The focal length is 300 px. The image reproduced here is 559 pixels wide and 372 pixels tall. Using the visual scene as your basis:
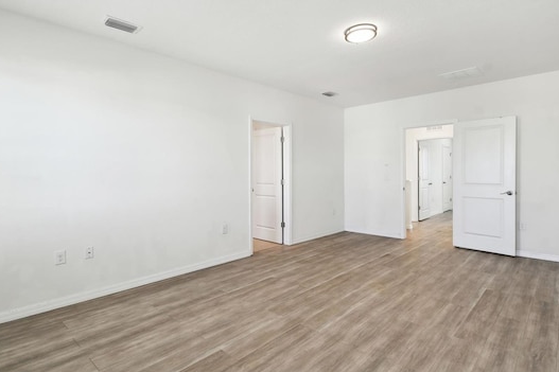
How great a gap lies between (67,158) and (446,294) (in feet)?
13.4

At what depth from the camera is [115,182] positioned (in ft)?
10.7

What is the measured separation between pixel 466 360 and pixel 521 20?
9.78ft

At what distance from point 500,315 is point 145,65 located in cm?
442

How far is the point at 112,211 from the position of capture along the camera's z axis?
3.26 m

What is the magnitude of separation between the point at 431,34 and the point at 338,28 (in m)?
0.98

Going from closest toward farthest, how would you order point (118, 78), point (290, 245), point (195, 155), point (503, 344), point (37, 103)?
point (503, 344)
point (37, 103)
point (118, 78)
point (195, 155)
point (290, 245)

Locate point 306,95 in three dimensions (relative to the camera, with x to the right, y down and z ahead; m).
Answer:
(0.49, -1.67, 5.49)

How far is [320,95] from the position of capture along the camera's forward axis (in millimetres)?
5457

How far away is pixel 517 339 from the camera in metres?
2.33

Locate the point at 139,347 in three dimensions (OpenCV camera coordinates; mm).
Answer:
(-1037, 1188, 2287)

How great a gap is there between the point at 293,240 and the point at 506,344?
3465 millimetres

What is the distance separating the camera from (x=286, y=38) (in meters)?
3.14

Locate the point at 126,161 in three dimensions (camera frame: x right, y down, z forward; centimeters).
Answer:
(-170, -28, 336)

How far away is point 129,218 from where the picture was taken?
340 cm

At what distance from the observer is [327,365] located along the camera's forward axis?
205cm

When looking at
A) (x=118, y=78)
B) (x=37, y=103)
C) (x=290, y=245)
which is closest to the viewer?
(x=37, y=103)

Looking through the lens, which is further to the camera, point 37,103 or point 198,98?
point 198,98

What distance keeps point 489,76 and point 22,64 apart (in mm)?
5680

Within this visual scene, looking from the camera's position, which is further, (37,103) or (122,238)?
(122,238)

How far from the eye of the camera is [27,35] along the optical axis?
107 inches

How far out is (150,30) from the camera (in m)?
2.97

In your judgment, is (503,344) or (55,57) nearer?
(503,344)
